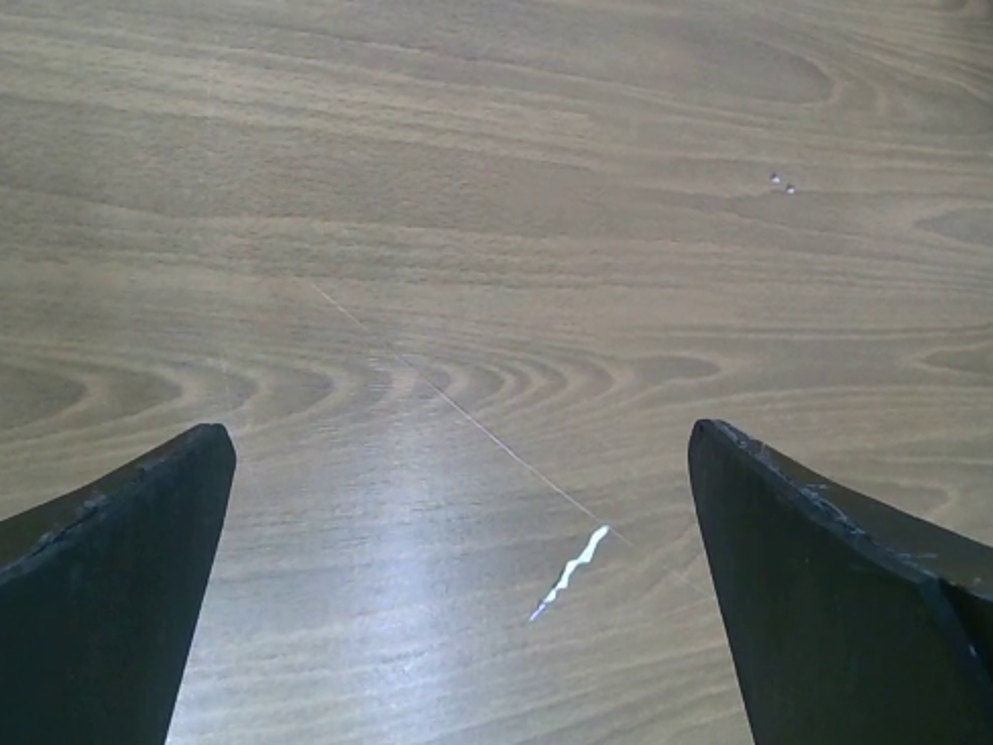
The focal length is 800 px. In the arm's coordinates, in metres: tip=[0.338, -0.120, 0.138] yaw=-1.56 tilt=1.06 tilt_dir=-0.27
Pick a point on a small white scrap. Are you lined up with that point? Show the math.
Small white scrap: pixel (589, 554)
Where the gripper would land if lowered vertically: (287, 436)
Error right in the picture ≈ 0.121 m
Error up in the picture ≈ -0.046 m
Picture right, in the arm's axes = (cos(yaw), sin(yaw)) = (cos(-1.56), sin(-1.56)) = (0.011, -1.000)
Picture up, in the arm's axes = (-sin(yaw), cos(yaw)) = (1.000, 0.011)
Move = error right × picture right + error up × picture up = 0.121 × (0.011, -1.000) + (-0.046) × (1.000, 0.011) = (-0.045, -0.122) m
Target = tip + move = (0.338, -0.120) + (-0.045, -0.122) = (0.293, -0.242) m
Distance to move = √((-0.045)² + (-0.122)²) = 0.130 m
Lined up (within 0.02 m)? 0.130 ≥ 0.02, so no
